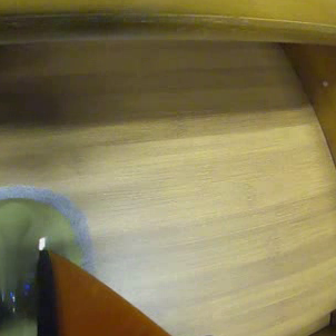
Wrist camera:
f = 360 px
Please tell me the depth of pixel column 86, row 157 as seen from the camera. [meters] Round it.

~0.23 m

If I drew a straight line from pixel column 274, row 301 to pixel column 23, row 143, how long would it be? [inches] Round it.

~8 in

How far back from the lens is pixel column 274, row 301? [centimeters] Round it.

~23 cm

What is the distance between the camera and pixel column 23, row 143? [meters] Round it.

~0.22 m

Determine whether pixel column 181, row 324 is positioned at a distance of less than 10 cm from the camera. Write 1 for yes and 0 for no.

0

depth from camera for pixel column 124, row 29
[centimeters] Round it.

~12 cm

